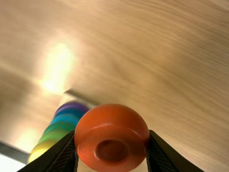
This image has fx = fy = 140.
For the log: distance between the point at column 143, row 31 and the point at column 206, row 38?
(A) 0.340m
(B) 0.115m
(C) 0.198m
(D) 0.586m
B
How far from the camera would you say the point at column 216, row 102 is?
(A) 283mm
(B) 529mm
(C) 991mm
A
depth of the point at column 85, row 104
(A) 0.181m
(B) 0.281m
B
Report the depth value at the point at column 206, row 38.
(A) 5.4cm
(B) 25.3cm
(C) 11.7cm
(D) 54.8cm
B
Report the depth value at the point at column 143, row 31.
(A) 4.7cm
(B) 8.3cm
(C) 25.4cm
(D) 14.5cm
C
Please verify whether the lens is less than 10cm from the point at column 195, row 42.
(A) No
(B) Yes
A
